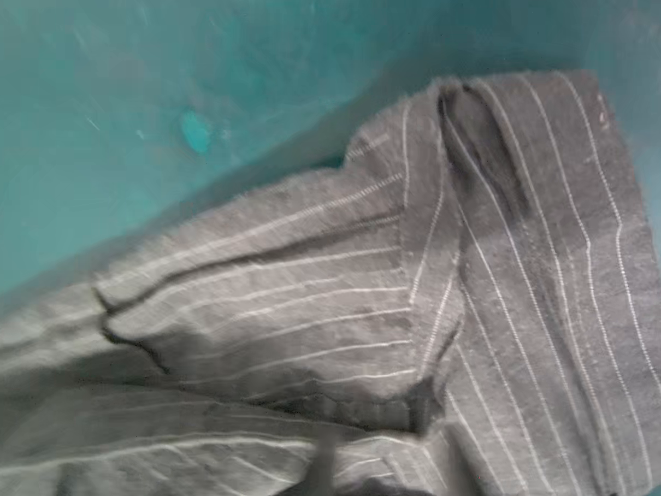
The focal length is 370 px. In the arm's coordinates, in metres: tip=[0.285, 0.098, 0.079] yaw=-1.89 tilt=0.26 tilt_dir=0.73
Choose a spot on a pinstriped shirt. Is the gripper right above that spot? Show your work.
Pinstriped shirt: pixel (413, 289)
Where the gripper would land: (402, 323)
Error right in the image ≈ 0.004 m
Error up in the image ≈ 0.016 m
Image right, in the arm's axes = (cos(yaw), sin(yaw)) = (cos(-1.89), sin(-1.89)) = (-0.314, -0.949)
Image up, in the arm's axes = (-sin(yaw), cos(yaw)) = (0.949, -0.314)
Move = error right × image right + error up × image up = 0.004 × (-0.314, -0.949) + 0.016 × (0.949, -0.314) = (0.014, -0.009) m
New position = tip + move = (0.285, 0.098) + (0.014, -0.009) = (0.299, 0.089) m
Length of the move = √(0.014² + (-0.009)²) = 0.017 m
Lined up (within 0.02 m)? 0.017 < 0.02, so yes
